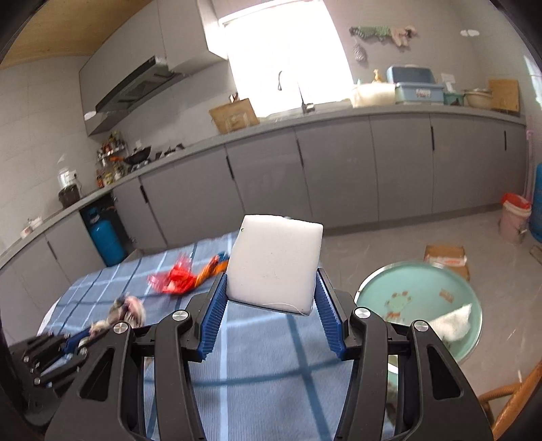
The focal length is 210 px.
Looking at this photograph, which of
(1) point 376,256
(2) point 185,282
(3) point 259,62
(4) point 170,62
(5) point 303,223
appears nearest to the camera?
(5) point 303,223

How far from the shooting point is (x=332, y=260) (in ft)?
3.755

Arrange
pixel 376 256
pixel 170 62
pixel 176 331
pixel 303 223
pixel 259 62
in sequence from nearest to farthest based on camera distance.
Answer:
pixel 176 331 < pixel 303 223 < pixel 376 256 < pixel 170 62 < pixel 259 62

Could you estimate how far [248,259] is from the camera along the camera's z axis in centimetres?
11.9

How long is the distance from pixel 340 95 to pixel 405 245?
120.7 centimetres

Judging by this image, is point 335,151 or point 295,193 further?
point 295,193

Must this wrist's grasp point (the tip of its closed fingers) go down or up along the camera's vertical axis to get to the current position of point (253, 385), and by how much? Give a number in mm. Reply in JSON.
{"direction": "down", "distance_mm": 161}

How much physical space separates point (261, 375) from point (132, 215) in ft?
6.240

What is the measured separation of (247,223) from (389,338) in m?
0.103

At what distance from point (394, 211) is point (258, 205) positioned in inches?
34.69

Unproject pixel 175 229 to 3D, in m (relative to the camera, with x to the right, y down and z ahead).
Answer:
(-0.756, 0.058, 1.588)

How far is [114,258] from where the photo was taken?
160.5cm

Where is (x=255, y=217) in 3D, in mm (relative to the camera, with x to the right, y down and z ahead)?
(-8, -3, 135)

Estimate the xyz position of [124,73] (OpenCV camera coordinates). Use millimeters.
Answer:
(-1396, -1440, 1264)

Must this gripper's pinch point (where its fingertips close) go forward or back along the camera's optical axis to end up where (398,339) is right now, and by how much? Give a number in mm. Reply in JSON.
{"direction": "back", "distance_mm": 67}

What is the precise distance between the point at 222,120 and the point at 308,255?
1681mm

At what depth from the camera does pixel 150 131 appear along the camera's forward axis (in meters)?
1.821

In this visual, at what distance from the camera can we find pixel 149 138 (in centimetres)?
186.3

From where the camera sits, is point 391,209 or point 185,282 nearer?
point 185,282

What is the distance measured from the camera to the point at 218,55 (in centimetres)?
122.6

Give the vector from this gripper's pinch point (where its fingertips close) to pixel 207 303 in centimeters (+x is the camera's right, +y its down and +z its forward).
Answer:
(-2.9, 0.0, -4.2)

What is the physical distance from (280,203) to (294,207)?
87 millimetres

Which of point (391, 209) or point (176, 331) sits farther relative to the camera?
point (391, 209)

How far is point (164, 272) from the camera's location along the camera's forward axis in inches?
19.03

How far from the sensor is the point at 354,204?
1.191m

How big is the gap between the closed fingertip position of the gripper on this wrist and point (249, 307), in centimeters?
22.6

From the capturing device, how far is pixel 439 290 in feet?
0.898
